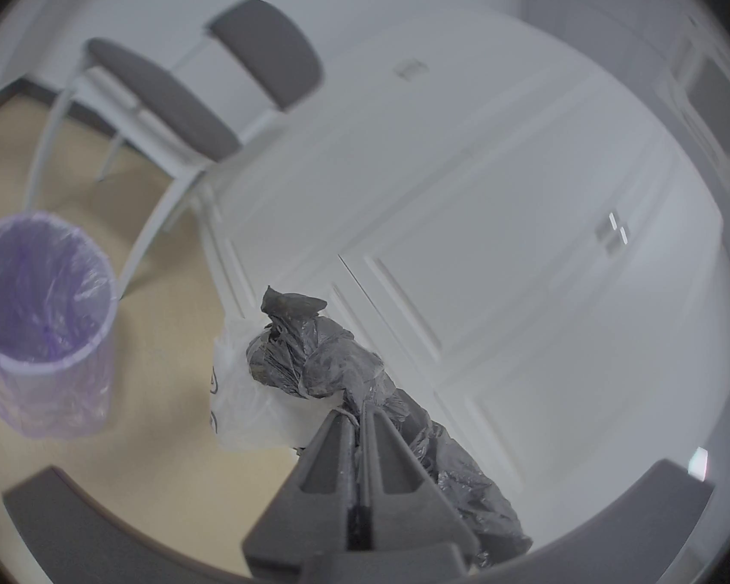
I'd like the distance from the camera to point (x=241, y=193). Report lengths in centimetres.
73.5
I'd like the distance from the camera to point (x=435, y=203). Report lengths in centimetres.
52.2
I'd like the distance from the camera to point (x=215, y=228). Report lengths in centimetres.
75.6
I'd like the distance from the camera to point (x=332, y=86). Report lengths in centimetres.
68.5
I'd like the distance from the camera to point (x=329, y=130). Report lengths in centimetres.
65.0
